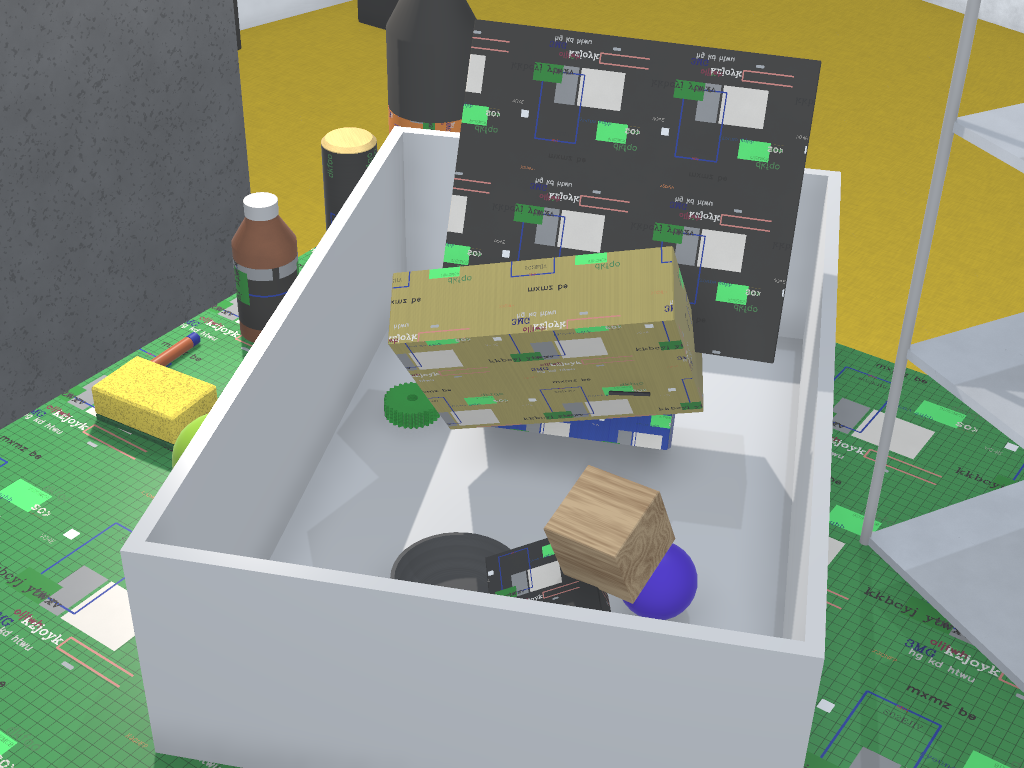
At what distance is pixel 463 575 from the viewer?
1.069m

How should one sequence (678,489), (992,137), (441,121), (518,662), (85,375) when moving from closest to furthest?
(518,662)
(992,137)
(678,489)
(441,121)
(85,375)

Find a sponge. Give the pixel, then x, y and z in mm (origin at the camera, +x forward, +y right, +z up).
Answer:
(152,400), at (1198, -295, -14)

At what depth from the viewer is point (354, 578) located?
82.3 centimetres

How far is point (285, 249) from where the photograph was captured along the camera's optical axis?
50.75 inches

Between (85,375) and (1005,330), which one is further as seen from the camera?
(85,375)

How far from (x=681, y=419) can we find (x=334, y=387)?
0.967 feet

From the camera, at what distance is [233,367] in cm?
130.1

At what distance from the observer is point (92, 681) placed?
3.231 ft

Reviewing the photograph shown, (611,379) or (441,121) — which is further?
(441,121)

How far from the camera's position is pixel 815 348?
3.581ft

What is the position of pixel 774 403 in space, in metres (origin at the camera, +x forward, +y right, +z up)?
(1.265, 0.228, -0.017)

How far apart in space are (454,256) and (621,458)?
22.4 cm

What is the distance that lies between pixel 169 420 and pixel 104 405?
0.073 metres

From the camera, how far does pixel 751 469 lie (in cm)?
118.7

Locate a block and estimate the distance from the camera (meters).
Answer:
(610, 533), 0.916 meters

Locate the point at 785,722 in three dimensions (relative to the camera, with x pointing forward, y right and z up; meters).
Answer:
(0.809, 0.152, -0.188)

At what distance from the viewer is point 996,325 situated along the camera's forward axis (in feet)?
3.423

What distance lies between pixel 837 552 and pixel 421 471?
0.333 meters
